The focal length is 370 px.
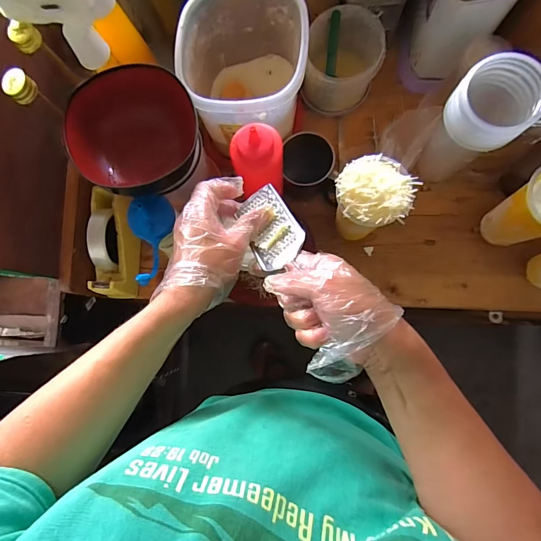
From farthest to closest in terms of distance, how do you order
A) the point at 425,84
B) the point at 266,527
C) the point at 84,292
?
the point at 425,84, the point at 84,292, the point at 266,527

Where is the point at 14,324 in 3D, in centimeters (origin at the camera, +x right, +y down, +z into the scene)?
(-70.6, 15.1, 93.4)

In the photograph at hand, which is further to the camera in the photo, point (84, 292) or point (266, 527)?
point (84, 292)

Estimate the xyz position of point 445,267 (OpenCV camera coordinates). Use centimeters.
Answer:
(27.8, -0.2, 61.9)

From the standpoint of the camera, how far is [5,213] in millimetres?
436

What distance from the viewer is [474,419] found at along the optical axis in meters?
0.312

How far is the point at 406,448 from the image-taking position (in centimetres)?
32.4

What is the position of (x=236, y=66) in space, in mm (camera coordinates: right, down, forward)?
(-59, -328, 618)

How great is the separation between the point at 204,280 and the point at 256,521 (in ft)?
0.656

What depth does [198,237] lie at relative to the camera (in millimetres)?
357

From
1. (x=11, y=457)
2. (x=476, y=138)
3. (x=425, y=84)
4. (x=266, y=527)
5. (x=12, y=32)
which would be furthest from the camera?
(x=425, y=84)

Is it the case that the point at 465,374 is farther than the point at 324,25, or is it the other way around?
the point at 465,374

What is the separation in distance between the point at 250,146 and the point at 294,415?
12.24 inches

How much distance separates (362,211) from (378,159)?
7.0 cm

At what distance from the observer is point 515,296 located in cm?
61.2

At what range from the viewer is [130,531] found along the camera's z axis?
196mm

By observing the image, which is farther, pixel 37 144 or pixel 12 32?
pixel 37 144

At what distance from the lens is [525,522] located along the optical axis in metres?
0.284

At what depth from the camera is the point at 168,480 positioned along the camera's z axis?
24.2 centimetres

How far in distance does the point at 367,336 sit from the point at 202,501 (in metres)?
0.168

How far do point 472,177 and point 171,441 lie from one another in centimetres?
60.5

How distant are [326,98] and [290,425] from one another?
50.8 centimetres

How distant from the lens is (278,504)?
0.253 m
